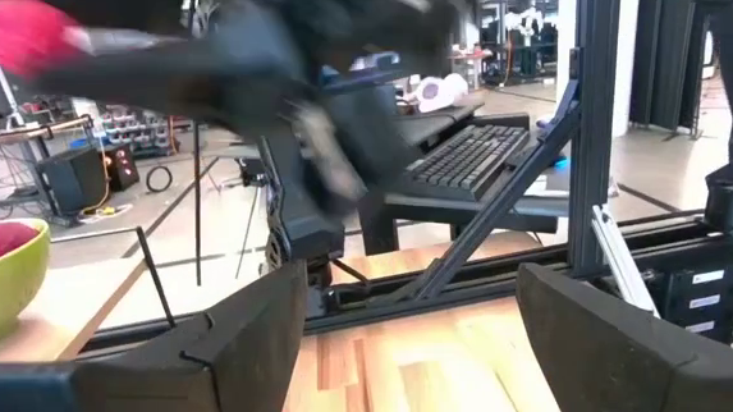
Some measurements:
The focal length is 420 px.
Need depth of the red berry at column 21, row 30 from the camera. Give it in centimeters. Just the number.
Answer: 11.9
Need depth of the surface at column 183, row 309 from the camera. Give it in centimeters. Just the number.
Answer: 60.6
Need depth of the surface at column 225, row 399 from the camera. Give it in centimeters. Just the number.
Answer: 6.4
Need depth of the surface at column 566, row 137 from the camera. Give it in centimeters. Just the number.
Answer: 46.9
Need depth of the surface at column 129, row 62 from the camera. Give it in centimeters. Just the number.
Answer: 12.8
